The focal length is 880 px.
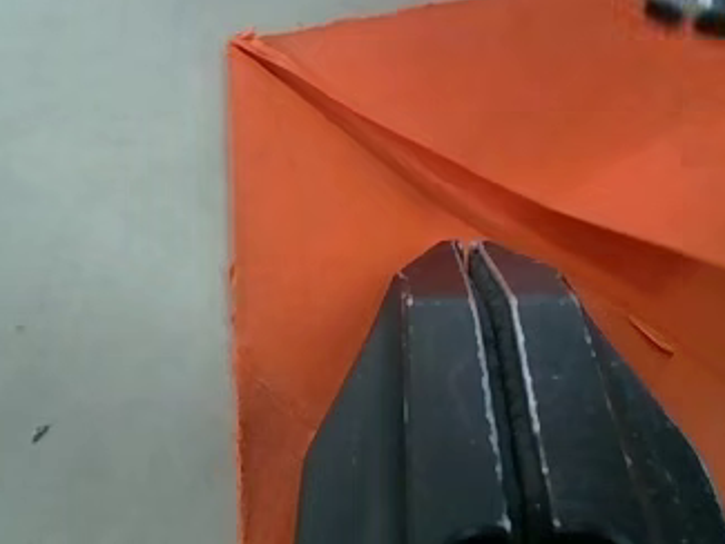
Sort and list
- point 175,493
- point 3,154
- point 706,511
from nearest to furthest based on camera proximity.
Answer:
1. point 706,511
2. point 175,493
3. point 3,154

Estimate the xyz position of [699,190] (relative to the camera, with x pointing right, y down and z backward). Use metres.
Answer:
(0.042, -0.010, -0.108)

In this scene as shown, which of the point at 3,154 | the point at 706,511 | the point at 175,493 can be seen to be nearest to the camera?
the point at 706,511

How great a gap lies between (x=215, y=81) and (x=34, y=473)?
0.061 meters

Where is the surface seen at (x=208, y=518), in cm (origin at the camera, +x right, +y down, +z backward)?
(-1.6, 2.5, -9.2)

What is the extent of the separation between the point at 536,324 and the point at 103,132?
77 mm

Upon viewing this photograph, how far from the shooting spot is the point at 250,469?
0.094 metres

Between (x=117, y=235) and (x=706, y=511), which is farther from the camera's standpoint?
(x=117, y=235)

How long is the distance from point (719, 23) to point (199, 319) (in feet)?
0.216

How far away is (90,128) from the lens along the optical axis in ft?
0.405

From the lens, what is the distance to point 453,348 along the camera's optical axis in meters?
0.071

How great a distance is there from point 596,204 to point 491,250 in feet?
0.069

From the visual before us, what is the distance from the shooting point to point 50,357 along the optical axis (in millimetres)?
103

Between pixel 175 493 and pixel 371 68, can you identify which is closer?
pixel 175 493

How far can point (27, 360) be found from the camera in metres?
0.103

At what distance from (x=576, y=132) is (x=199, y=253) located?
0.052 m

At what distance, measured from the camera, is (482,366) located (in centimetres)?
6.8

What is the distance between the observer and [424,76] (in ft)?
0.403

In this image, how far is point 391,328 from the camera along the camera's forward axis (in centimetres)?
7.9

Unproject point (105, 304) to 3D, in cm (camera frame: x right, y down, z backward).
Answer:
(-3.1, 0.4, -10.8)

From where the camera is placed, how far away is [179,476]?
0.095 metres

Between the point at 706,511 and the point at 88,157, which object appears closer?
the point at 706,511

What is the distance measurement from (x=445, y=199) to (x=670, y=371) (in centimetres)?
3.4
